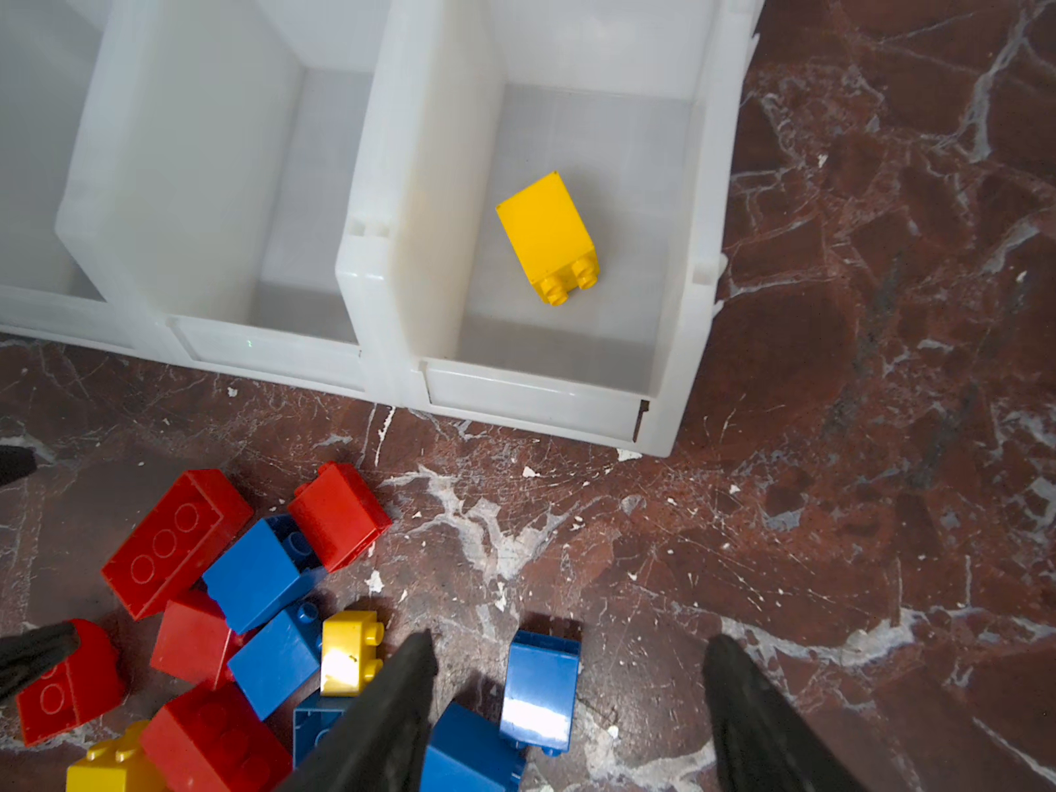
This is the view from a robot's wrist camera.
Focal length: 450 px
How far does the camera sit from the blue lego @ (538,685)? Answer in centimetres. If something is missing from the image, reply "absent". ~19.8 centimetres
